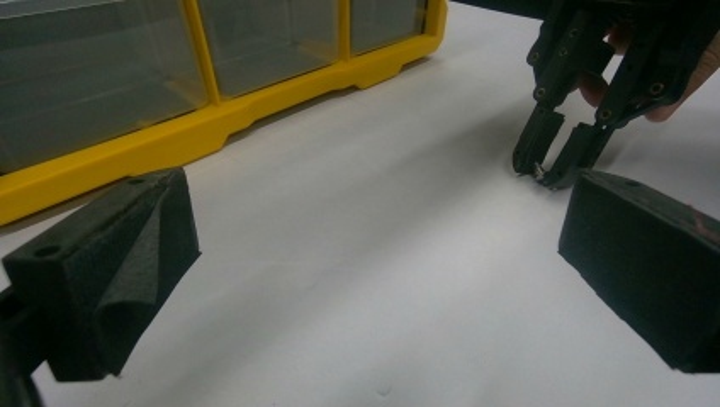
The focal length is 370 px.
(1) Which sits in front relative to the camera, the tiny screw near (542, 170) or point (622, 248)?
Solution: point (622, 248)
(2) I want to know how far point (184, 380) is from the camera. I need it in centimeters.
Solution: 13.0 centimeters
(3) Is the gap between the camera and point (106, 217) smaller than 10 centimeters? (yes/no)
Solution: yes
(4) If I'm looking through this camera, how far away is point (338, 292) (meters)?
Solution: 0.162 meters
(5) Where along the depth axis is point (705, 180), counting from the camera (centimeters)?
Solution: 23.2 centimeters
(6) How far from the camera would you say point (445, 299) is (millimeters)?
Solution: 159 millimeters
